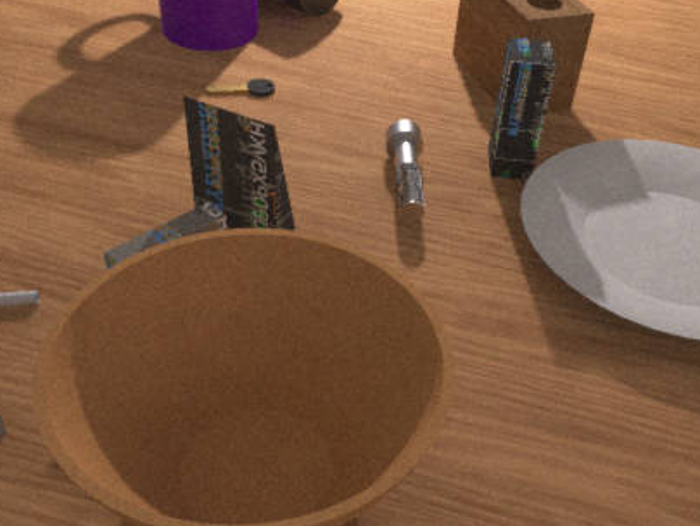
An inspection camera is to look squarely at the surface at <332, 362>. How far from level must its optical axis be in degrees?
33
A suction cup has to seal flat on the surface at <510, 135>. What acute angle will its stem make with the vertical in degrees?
90
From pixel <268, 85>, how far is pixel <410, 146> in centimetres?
14.0
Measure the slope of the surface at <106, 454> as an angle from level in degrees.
60
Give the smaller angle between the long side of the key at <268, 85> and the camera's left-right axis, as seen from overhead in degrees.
12
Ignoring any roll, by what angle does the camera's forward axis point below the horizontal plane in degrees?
40
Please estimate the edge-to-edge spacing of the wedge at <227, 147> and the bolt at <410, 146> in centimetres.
6.2
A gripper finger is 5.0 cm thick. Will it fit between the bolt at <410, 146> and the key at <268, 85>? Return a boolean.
true
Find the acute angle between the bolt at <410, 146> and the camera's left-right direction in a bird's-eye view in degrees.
89
